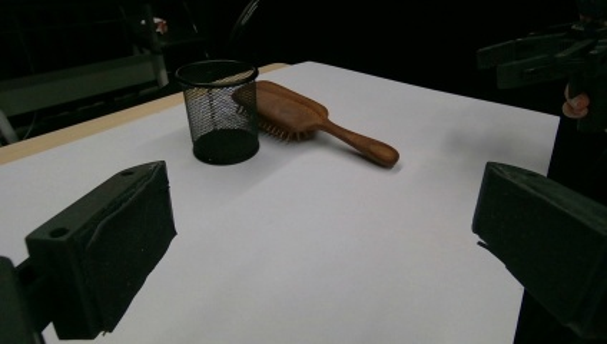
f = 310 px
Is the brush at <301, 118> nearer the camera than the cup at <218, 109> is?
No.

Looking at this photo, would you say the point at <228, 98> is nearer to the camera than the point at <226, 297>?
No.

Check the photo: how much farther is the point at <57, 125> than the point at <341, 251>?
The point at <57, 125> sits 137.5 centimetres further back.

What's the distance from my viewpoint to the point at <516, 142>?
The point at <516, 142> sits about 43.9 centimetres away.

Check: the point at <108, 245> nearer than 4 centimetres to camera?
No.

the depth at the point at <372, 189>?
I'd estimate 33.7 centimetres.

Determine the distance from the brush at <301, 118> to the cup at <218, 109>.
Roughly 11.0 centimetres in a straight line.

